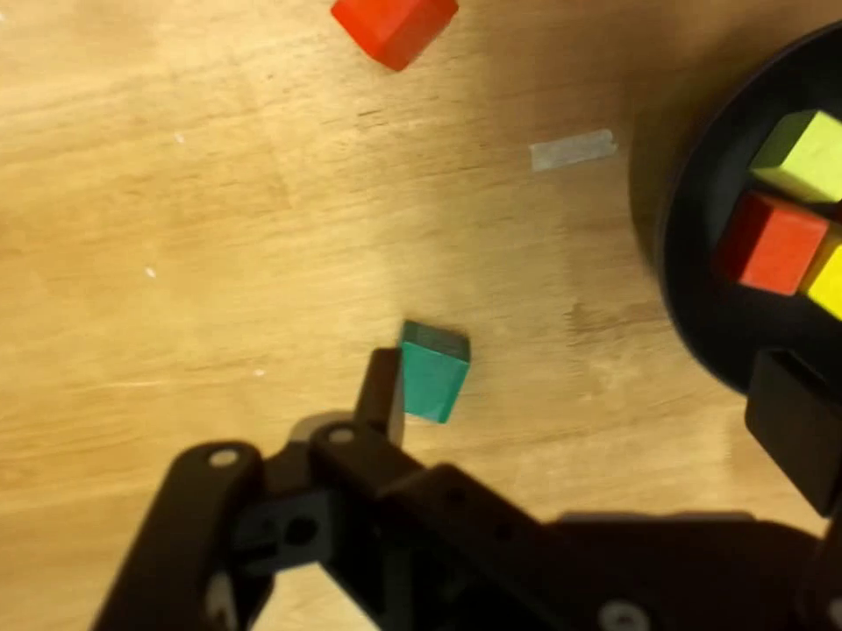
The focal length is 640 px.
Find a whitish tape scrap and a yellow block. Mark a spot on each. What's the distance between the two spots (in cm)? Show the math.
Whitish tape scrap: pixel (583, 147), depth ≈ 31.3 cm
Yellow block: pixel (813, 156), depth ≈ 28.1 cm
Gap across the image ≈ 9.6 cm
Depth gap = 31.3 - 28.1 = 3.2 cm
Distance = √(gap across the image² + depth gap²) = √(9.6² + 3.2²) = 10.1 cm
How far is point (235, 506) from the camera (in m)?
0.096
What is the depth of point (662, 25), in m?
0.292
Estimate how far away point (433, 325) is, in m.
0.349
